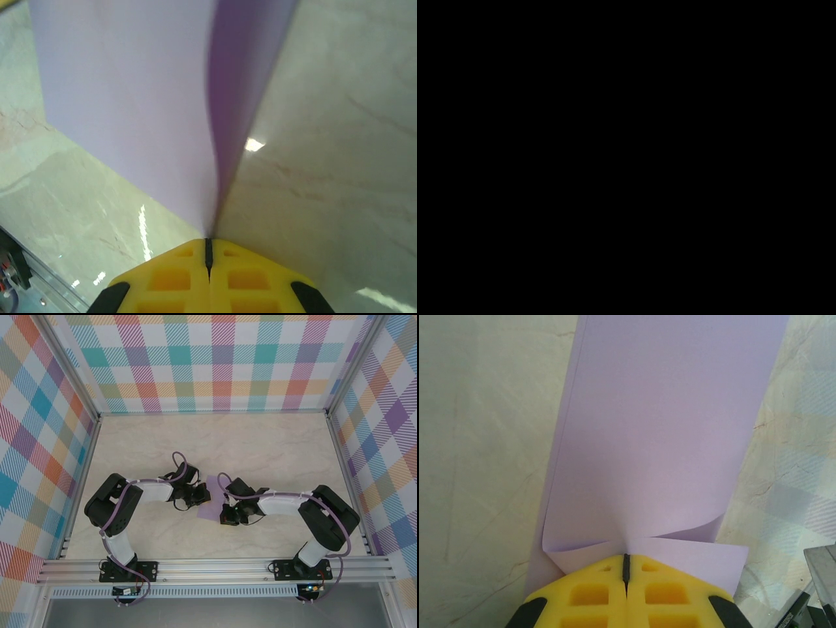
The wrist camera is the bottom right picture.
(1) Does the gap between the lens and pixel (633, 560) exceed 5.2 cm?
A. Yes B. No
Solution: A
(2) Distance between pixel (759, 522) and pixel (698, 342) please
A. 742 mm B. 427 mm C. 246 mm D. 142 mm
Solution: D
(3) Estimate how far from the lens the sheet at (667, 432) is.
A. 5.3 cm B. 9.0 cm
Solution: B
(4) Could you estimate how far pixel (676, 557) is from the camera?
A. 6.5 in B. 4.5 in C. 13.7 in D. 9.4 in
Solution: B
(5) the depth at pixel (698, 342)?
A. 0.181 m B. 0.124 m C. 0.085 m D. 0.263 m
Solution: C
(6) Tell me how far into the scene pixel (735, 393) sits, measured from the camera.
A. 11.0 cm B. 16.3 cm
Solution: A
